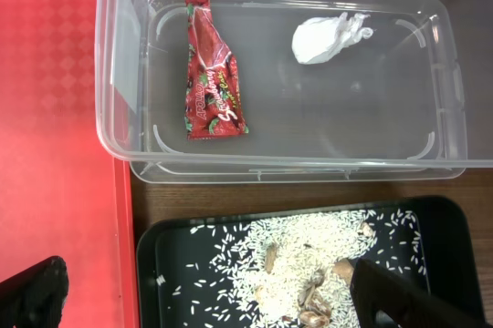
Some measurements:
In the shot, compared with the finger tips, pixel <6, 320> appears lower.
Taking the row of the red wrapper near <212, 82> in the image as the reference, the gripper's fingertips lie below it.
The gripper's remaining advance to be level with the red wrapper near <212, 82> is 20.2 centimeters.
